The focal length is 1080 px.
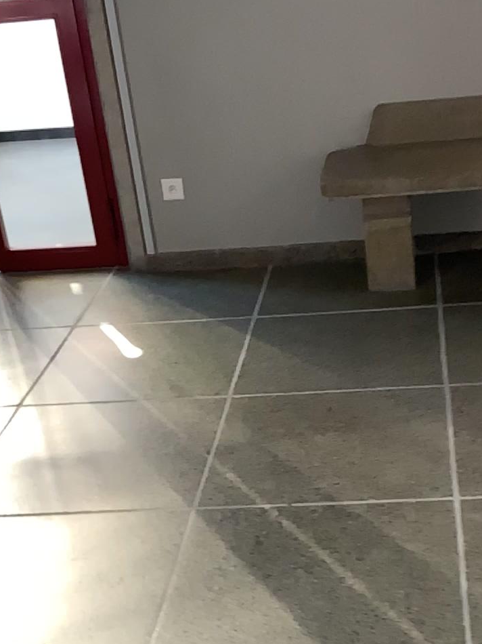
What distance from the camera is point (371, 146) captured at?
171 inches

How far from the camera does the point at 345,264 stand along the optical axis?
14.5ft

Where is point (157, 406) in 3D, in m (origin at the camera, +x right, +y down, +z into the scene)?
(-0.26, 0.27, 3.44)

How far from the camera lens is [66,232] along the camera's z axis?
5090mm

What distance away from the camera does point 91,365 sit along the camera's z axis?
3.82m

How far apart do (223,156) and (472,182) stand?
108cm

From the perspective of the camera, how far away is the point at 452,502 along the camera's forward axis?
2.71 meters

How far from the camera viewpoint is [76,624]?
7.94 feet

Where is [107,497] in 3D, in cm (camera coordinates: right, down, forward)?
(-36, 48, 294)

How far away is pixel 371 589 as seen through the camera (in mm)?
2411

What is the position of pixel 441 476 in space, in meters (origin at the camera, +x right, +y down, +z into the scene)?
(0.53, 0.41, 2.83)

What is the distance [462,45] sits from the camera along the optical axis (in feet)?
13.8

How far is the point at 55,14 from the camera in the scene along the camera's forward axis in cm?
444
